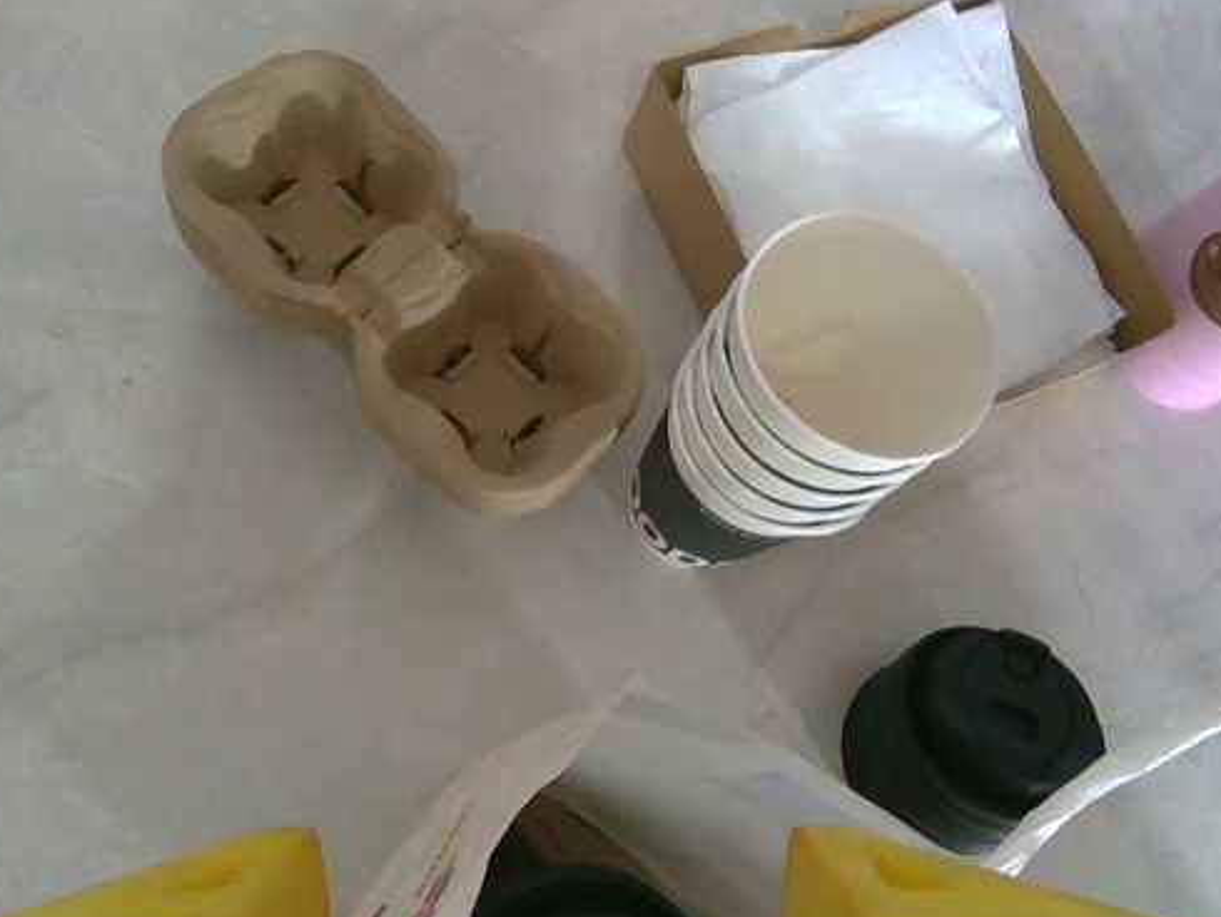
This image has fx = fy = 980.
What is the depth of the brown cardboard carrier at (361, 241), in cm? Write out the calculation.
Physical span ≈ 21.8 cm
Edge pixels: (207, 94), (592, 460)
Span in pixels = √((592 − 207)² + (460 − 94)²) = 531 px
Distance = focal length × physical span / span in pixels = 980 × 21.8 / 531 = 40.2 cm
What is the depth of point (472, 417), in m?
0.429
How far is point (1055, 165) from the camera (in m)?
0.525
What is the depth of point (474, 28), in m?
0.527
